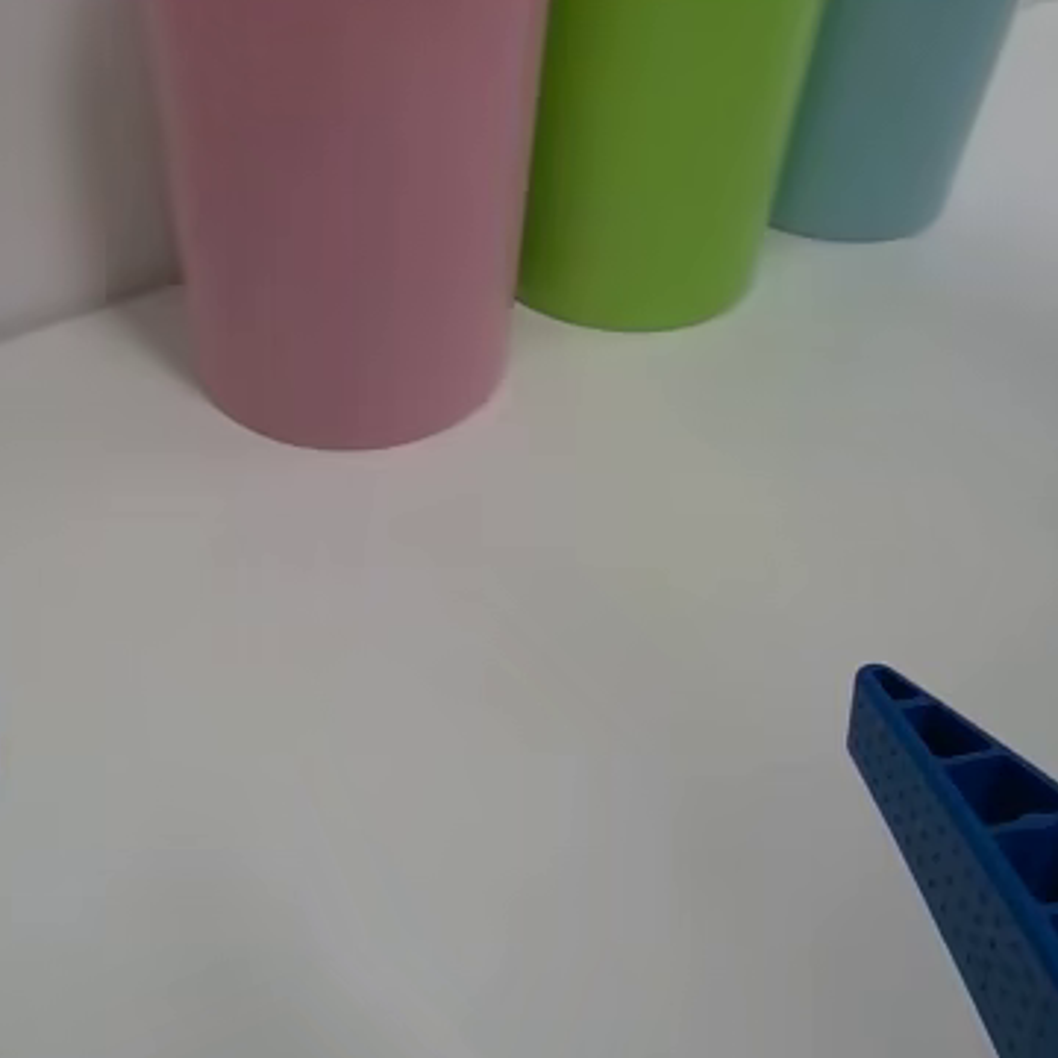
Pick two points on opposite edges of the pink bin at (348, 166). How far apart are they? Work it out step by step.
Actual size ≈ 14.2 cm
Edges: (164, 125), (529, 139)
Apparent size = √((529 - 164)² + (139 - 125)²) = 365 px
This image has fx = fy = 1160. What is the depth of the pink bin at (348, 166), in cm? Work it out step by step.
Distance = focal length × actual size / apparent size = 1160 × 14.2 / 365 = 45.1 cm
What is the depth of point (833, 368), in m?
0.55
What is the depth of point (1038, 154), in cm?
73.8
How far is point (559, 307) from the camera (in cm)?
58.0
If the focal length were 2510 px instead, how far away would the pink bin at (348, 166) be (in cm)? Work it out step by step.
Distance = focal length × actual size / apparent size = 2510 × 14.2 / 365 = 97.6 cm
